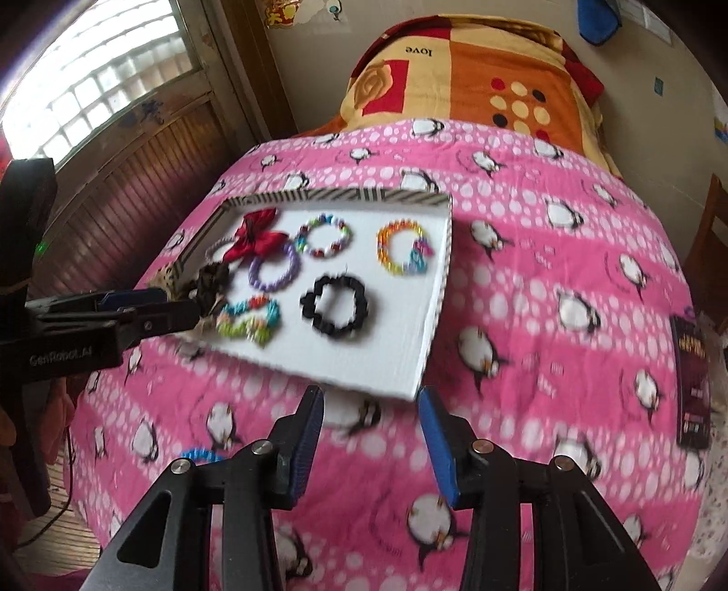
Prompt: I'm wondering how far the surface at column 383, row 490 is from the surface at column 219, row 438. Round it. Say it as you would aloud.
Response: Fifteen centimetres.

Prompt: I'm wondering how far the surface at column 563, row 297 is from the surface at column 463, row 332. Round it. Say it as you would aloud.
Response: Twelve centimetres.

Prompt: I'm wondering how far the surface at column 246, row 288 is from the surface at column 185, row 117. Round it. Say it as you would aloud.
Response: Fifty-three centimetres.

Prompt: What's farther from the viewpoint: the surface at column 230, row 180 or the surface at column 463, row 332?
Response: The surface at column 230, row 180.

